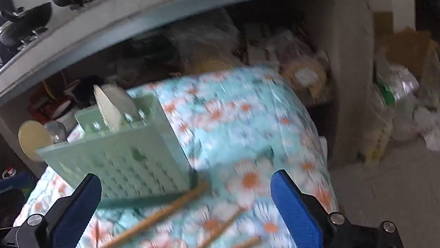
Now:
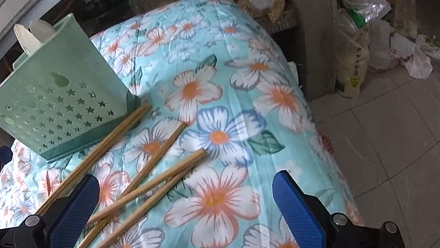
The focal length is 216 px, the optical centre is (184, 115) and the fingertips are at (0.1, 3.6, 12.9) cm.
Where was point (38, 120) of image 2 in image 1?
[100, 178]
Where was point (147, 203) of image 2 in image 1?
out of view
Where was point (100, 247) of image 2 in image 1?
out of view
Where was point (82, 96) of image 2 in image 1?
[154, 171]
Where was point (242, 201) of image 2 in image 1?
out of view
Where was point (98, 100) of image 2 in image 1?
[168, 176]
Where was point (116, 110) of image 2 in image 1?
[180, 185]
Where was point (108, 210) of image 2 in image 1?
out of view
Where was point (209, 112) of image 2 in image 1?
[265, 203]
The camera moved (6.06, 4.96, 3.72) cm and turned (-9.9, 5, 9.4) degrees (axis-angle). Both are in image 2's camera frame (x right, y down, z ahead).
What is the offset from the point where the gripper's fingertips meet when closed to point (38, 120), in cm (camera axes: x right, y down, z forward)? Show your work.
In image 1: (100, 178)
Lens distortion: too large to triangulate
Estimated depth ≈ 22.5 cm
Right of the camera ≈ -18.3 cm
Down from the camera ≈ 0.6 cm
From the fingertips = (right, down, depth) - fingertips = (-18.3, 0.6, 22.5) - (0.1, 3.6, 12.9) = (-18.4, -3.0, 9.6) cm
Would the fingertips close on that exact spot? no
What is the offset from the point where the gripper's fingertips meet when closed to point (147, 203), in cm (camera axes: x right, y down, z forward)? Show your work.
In image 1: out of view, so can't triangulate
Estimated depth ≈ 17.0 cm
Right of the camera ≈ -3.1 cm
Down from the camera ≈ 7.4 cm
From the fingertips = (right, down, depth) - fingertips = (-3.1, 7.4, 17.0) - (0.1, 3.6, 12.9) = (-3.2, 3.8, 4.1) cm
Would the fingertips close on that exact spot? no
